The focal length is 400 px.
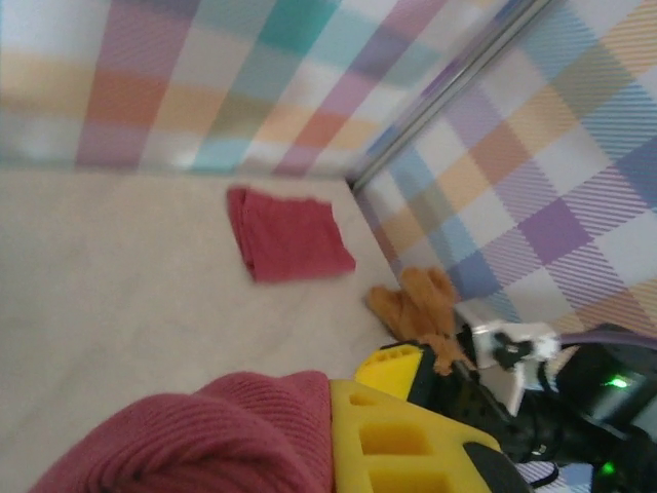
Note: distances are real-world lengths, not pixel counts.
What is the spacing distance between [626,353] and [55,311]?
55.7cm

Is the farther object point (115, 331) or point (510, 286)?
point (510, 286)

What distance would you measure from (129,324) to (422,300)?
1.525 ft

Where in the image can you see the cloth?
(205, 431)

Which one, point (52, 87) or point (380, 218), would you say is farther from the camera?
point (380, 218)

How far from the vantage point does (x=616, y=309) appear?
639 mm

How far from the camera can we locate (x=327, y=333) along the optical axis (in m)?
0.679

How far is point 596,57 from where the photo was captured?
63.4 cm

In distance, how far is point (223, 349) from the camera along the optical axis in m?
0.556

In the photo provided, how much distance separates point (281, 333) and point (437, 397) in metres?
0.316

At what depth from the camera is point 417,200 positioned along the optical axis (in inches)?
34.99

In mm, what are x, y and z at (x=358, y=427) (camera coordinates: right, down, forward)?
(6, 31, 69)

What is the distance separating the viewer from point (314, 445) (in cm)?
6.3

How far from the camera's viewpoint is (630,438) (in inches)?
11.68

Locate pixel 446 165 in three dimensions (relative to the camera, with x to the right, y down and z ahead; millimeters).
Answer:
(256, -170, 834)

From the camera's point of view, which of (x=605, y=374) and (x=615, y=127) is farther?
(x=615, y=127)

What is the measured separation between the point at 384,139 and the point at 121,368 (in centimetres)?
67.7

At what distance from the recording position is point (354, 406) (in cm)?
7.5
